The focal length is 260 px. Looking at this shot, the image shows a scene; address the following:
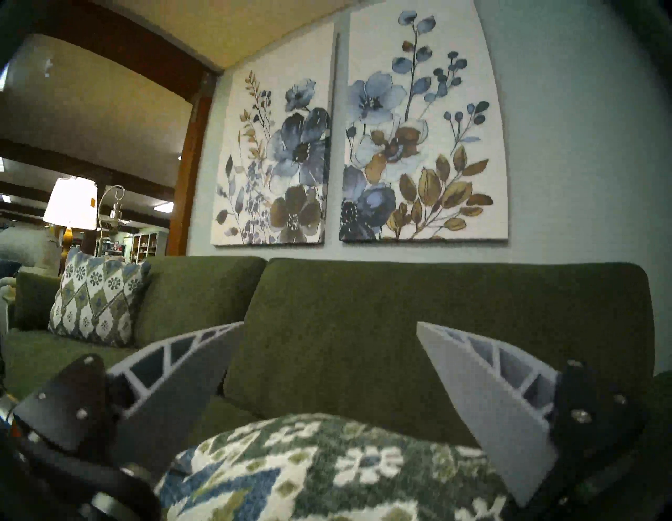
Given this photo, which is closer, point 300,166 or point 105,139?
point 300,166

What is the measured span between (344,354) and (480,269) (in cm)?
34.0

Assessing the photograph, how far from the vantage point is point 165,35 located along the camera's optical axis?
139.1 centimetres

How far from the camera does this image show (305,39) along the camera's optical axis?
51.12 inches

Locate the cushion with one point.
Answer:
(327,472)

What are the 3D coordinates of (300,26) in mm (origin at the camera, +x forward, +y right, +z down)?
(1398, -193, -1461)

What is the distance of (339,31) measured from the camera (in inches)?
47.67

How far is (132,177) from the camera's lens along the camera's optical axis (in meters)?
4.054

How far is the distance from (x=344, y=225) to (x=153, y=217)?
255.53 inches

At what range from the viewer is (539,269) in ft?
1.516

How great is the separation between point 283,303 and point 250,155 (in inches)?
41.58

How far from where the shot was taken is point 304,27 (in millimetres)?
1379

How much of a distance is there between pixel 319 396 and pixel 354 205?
745 millimetres

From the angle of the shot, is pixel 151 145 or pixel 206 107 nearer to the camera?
pixel 206 107

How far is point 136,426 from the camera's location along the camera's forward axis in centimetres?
4.9

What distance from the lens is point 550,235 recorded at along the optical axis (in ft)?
2.308

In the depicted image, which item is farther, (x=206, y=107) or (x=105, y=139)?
(x=105, y=139)

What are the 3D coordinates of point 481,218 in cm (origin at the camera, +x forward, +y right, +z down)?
(80.1, 49.3, -12.9)
